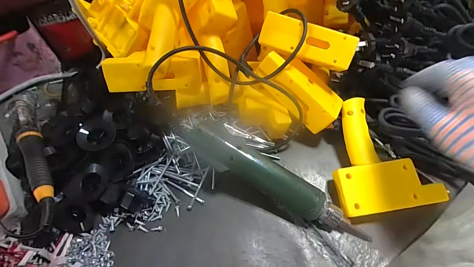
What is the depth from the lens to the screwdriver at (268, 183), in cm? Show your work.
Edge pixels: (198, 124), (369, 241)
Real size parallel to the image plane ≈ 26.2 cm
Size in pixels = √((369 − 198)² + (241 − 124)²) = 207 px
Focal length ≈ 260 px
Distance = focal length × real size / size in pixels = 260 × 26.2 / 207 = 32.9 cm
